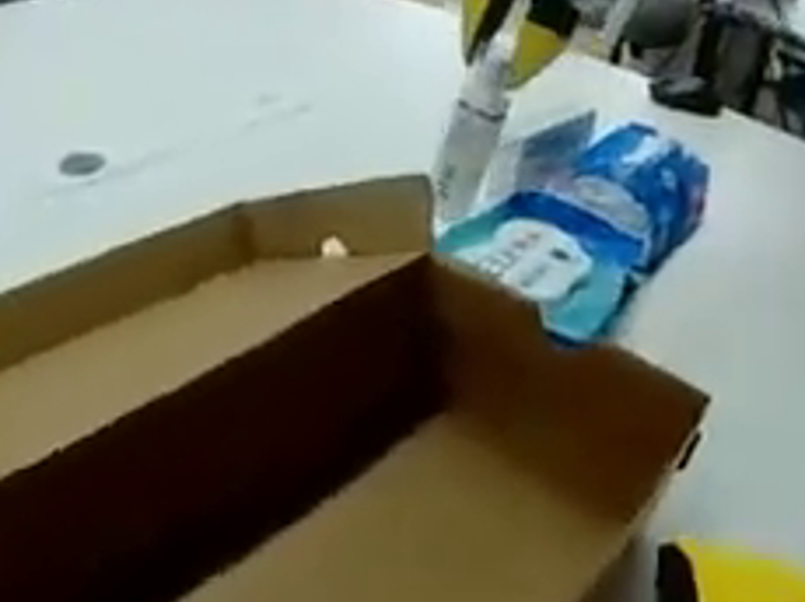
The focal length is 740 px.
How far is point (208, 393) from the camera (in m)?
0.276
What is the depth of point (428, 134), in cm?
69.0
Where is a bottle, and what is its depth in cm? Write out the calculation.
Pixel: (481, 106)
Edge pixels: (445, 217), (502, 47)
Size in the image = √((502 - 445)² + (217 - 47)²) = 179 px
Actual size ≈ 11.7 cm
Distance = focal length × actual size / size in the image = 740 × 11.7 / 179 = 48.4 cm
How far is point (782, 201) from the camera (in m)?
0.619
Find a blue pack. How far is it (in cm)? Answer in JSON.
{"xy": [582, 236], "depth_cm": 48.7}
